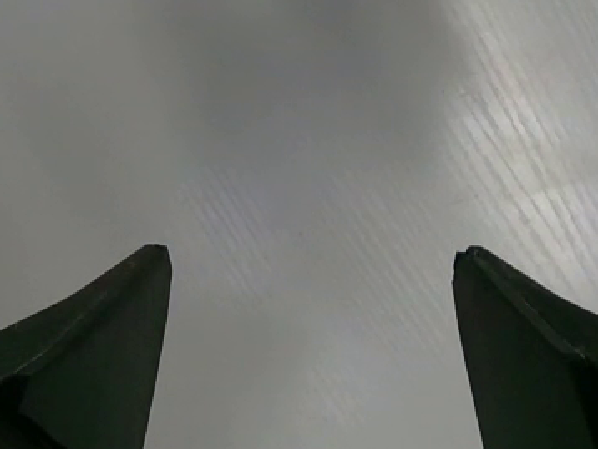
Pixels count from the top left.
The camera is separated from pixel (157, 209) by 0.32m.
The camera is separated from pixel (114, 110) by 0.31m.
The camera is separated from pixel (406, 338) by 0.32m.
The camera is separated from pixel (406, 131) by 0.29m.
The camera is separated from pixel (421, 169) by 0.29m.
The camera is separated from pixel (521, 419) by 0.11m.
